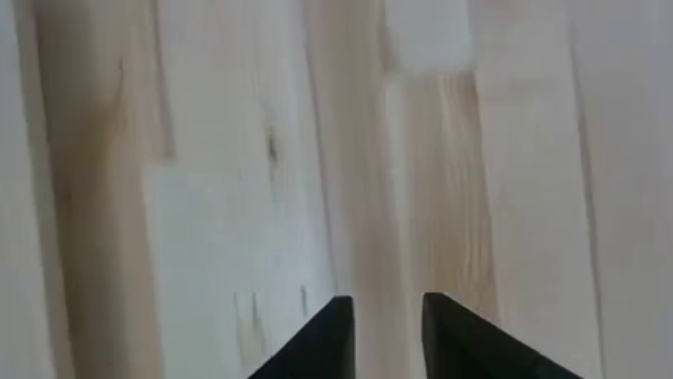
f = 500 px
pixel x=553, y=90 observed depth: 237 millimetres
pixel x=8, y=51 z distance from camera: 234 millimetres
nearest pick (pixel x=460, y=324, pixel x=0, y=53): Pixel x=460, y=324
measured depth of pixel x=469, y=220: 240 millimetres
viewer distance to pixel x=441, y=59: 246 millimetres
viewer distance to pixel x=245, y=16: 265 millimetres
